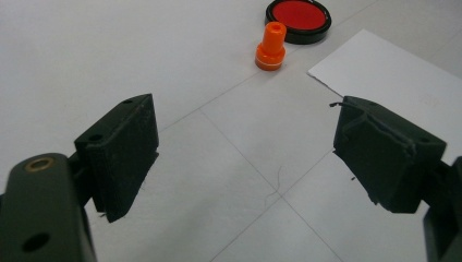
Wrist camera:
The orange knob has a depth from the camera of 20.6 cm.
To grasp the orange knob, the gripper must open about 2.3 cm.
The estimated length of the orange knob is 3.9 cm.
